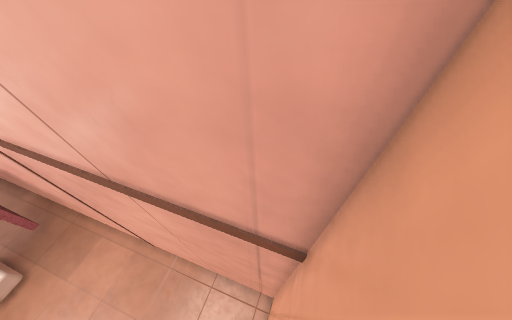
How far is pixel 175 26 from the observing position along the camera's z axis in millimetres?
98

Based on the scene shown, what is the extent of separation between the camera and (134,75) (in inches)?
5.35

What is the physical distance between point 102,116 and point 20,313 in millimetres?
1879

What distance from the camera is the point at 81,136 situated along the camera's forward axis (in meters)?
0.262

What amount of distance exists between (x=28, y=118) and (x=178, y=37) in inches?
13.06

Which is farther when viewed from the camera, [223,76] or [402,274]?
[223,76]

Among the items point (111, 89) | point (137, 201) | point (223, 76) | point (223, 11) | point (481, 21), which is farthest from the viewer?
point (137, 201)

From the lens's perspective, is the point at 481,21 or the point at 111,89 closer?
the point at 481,21

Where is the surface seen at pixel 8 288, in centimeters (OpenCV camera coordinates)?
(-153.0, 79.4, 125.2)

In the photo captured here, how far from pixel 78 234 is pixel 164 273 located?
29.62 inches

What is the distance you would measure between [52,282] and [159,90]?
1900mm

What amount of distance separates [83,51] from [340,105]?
168 millimetres

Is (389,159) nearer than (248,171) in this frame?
Yes

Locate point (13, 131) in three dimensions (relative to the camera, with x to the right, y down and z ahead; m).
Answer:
(-0.442, -0.052, 0.369)

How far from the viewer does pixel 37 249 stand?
1.431m

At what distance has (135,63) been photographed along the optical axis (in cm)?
12.7

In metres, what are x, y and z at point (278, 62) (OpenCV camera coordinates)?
(0.010, -0.045, 0.094)

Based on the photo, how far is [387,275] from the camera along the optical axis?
0.073 metres

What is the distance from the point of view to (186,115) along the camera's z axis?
0.490 feet

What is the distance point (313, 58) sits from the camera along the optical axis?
8.7 cm

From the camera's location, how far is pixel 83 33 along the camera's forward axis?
0.123 meters

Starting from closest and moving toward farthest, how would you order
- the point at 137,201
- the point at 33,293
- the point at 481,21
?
the point at 481,21 < the point at 137,201 < the point at 33,293

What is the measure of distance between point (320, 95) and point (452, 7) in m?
0.049
